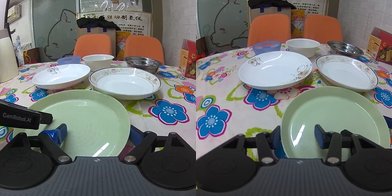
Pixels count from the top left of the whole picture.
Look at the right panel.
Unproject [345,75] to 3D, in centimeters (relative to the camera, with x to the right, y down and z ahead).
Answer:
(14.5, -6.5, 28.9)

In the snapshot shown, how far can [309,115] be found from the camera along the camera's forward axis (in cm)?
18.9

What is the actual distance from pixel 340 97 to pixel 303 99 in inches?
3.10

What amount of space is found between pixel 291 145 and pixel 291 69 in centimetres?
20.1

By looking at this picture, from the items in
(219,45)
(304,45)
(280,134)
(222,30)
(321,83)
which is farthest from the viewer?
(219,45)

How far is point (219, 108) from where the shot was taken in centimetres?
19.7

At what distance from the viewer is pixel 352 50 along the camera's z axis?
37.3 cm

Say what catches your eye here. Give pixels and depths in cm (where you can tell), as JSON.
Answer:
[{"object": "blue plastic bowl", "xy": [267, 46]}, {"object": "red cracker box", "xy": [387, 48], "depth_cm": 35.0}, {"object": "green plate", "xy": [335, 114], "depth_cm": 18.9}, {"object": "steel bowl", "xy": [345, 49], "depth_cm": 38.8}, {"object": "white bowl", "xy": [302, 46]}, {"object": "gold-rimmed deep plate", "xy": [347, 72], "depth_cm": 30.2}]

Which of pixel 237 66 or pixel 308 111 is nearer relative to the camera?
pixel 308 111

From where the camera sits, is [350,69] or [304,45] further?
[304,45]

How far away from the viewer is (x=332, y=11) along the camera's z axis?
102.5 centimetres

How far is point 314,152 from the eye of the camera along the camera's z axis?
141mm

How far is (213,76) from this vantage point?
29.0cm

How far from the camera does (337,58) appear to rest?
0.32 m

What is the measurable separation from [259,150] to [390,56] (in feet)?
2.08

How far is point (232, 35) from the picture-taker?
1.16 m

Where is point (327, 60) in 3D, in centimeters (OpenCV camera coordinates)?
(9.8, -11.4, 31.2)

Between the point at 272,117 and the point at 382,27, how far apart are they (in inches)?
35.16
